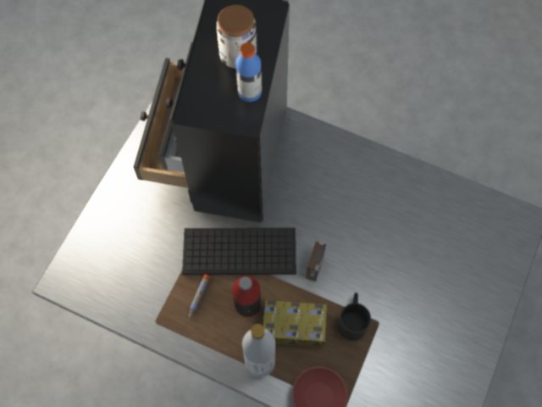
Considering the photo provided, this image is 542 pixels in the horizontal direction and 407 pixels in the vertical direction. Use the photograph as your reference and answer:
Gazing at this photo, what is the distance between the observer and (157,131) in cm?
202.3

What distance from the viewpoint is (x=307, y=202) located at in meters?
2.062

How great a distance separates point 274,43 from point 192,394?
4.411 feet

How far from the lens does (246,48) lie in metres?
1.517

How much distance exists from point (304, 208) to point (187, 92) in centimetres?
54.6

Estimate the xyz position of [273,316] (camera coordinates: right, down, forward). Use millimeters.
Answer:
(7, 283, 1866)

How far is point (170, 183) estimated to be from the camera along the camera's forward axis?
1.962 m

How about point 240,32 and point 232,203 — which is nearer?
point 240,32

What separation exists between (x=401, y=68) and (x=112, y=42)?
1.223 m

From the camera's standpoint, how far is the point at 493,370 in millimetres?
1867

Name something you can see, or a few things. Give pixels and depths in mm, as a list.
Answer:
- bottle [248,73]: 1552 mm
- keyboard [239,251]: 1983 mm

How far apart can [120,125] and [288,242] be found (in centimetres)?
126.0

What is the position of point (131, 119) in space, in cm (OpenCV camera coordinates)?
(-56.0, -33.5, 300.1)

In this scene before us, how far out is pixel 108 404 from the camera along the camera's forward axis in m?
2.535

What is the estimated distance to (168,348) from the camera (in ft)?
6.215

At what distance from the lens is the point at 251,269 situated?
6.438 feet

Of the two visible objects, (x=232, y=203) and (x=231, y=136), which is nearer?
(x=231, y=136)

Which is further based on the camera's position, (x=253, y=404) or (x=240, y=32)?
(x=253, y=404)
